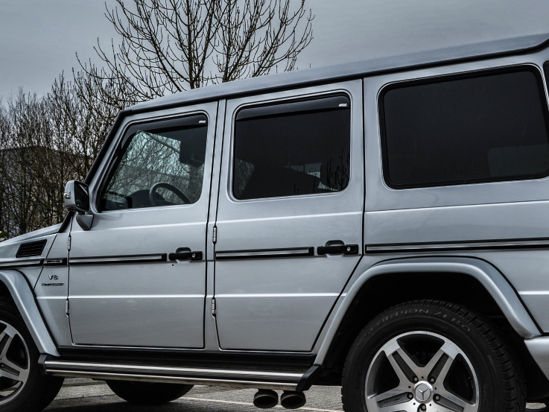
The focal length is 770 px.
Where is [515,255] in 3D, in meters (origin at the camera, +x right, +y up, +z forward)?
(1.27, -0.26, 4.03)

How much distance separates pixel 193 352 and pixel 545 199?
2492 mm

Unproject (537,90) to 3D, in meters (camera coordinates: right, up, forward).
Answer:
(1.44, 0.63, 4.23)

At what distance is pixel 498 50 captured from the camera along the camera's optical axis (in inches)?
172

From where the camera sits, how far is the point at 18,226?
3074 centimetres

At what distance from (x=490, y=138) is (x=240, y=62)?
32.0 feet

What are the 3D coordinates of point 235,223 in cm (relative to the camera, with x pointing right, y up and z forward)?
(-25, -11, 508)

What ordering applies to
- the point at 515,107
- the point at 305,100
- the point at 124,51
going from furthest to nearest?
the point at 124,51 → the point at 305,100 → the point at 515,107

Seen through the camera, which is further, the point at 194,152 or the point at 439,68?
the point at 194,152

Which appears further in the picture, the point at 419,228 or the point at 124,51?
the point at 124,51

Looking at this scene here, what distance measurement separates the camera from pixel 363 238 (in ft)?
14.9

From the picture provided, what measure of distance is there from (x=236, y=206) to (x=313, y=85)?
0.94 m

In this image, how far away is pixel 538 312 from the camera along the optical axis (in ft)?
12.9

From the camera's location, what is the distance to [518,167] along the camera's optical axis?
419 cm

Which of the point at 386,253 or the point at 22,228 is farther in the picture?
the point at 22,228

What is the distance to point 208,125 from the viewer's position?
552 cm

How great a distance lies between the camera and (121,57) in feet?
49.4

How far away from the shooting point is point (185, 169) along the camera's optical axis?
557cm

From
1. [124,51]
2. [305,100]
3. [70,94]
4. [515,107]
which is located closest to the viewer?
[515,107]

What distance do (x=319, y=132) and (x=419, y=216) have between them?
38.1 inches

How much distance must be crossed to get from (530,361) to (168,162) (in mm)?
2904

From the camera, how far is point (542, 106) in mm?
4185

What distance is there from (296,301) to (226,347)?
64 cm
